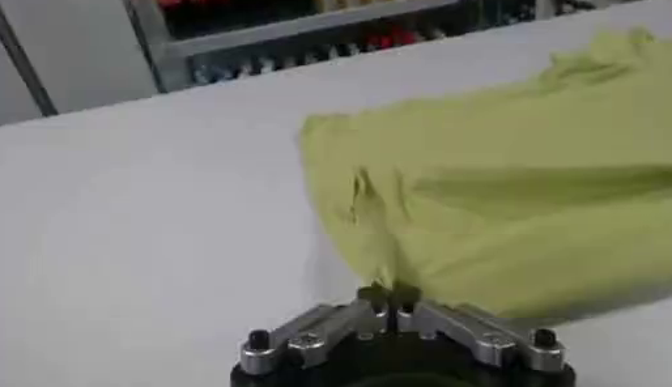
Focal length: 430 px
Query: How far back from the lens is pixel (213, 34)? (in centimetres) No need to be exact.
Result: About 124 centimetres from the camera.
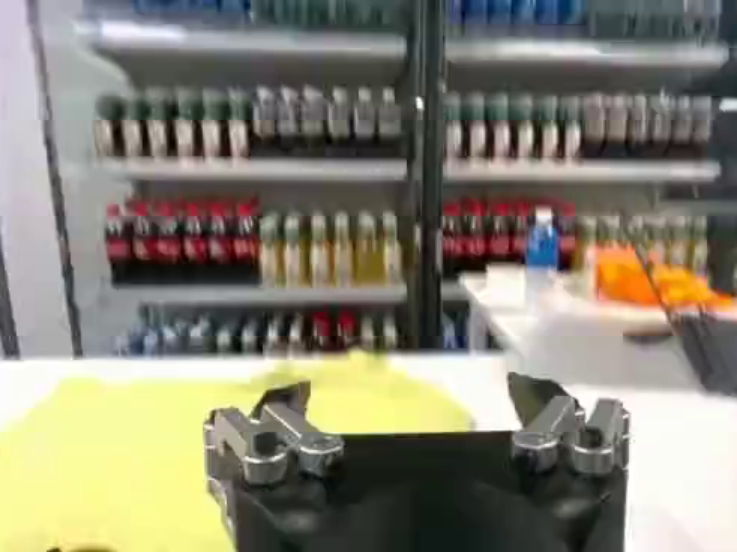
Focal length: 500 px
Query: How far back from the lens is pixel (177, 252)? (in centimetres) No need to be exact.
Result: About 143 centimetres from the camera.
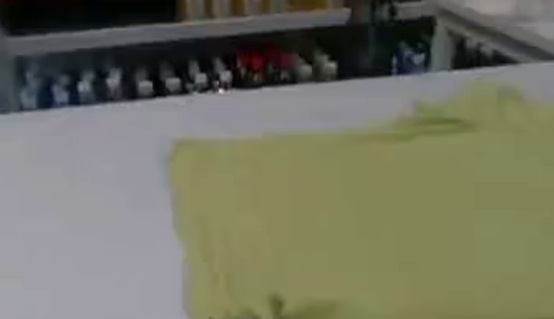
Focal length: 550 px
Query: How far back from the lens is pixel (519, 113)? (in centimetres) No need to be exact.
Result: About 66 centimetres from the camera.
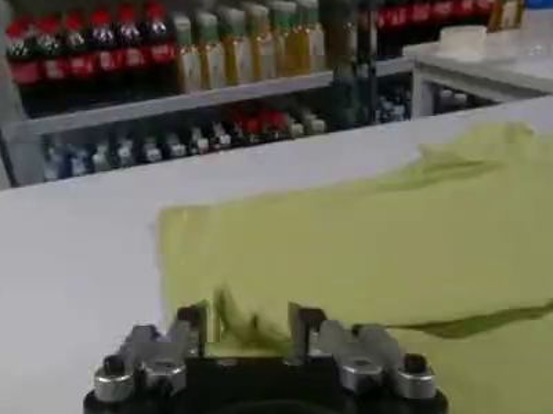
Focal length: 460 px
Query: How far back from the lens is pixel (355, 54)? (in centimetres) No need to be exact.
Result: About 126 centimetres from the camera.
